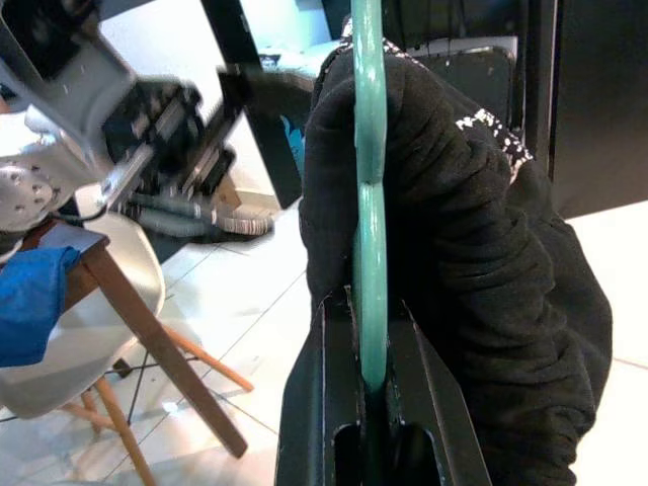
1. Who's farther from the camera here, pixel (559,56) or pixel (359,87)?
pixel (559,56)
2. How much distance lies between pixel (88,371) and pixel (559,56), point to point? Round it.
roughly 1.31 m
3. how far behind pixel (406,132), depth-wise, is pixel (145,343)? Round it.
roughly 0.73 m
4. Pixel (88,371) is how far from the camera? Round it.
roughly 0.86 m
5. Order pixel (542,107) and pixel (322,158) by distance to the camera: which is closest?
pixel (322,158)
